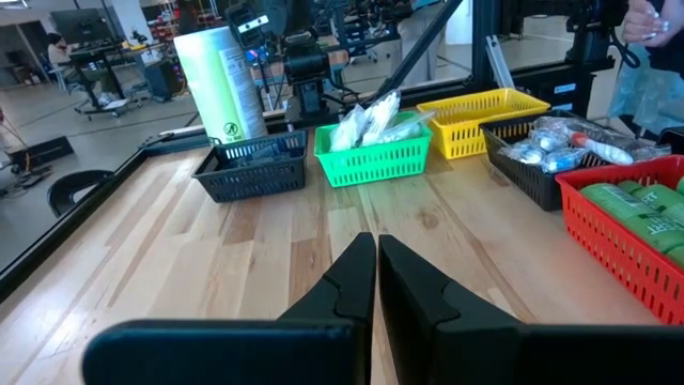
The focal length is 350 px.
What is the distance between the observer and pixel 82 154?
383.1 cm

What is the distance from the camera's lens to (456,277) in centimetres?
29.9

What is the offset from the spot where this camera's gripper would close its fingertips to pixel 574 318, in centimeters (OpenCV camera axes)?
(15.6, 6.9, 13.7)

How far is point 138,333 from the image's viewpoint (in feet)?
0.115

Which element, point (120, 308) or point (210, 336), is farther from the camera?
point (120, 308)

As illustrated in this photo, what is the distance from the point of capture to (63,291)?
0.376 metres

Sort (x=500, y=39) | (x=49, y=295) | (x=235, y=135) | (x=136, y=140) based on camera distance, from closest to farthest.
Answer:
(x=49, y=295) < (x=235, y=135) < (x=500, y=39) < (x=136, y=140)

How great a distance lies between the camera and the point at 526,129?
454 mm

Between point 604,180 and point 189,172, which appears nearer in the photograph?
point 604,180

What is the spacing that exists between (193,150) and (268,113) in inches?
7.97

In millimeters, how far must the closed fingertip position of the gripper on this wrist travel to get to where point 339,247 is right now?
257

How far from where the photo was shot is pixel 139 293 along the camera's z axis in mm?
352

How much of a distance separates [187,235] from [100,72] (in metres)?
5.203

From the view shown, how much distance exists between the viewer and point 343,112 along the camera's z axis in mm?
723

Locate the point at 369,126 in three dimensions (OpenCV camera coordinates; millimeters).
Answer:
(34, -93, 471)

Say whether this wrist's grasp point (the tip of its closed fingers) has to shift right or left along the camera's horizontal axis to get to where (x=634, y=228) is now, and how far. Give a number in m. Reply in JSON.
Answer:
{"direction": "right", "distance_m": 0.194}

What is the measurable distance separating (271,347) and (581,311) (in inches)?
11.38

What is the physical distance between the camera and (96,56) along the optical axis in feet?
13.261

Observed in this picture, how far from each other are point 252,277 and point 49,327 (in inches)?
7.83

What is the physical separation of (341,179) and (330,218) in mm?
73

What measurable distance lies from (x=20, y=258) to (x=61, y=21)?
4743 millimetres

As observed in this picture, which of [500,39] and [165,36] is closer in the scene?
[500,39]

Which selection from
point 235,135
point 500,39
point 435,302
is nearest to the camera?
point 435,302

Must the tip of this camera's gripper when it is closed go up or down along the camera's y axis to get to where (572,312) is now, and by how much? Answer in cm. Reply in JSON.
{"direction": "down", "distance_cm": 6.7}

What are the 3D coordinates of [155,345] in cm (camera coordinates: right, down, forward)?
(-1.9, 1.5, 3.5)

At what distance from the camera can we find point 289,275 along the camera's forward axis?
33.8 centimetres

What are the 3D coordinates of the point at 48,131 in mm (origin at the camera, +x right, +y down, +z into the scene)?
(-3558, -776, 4121)
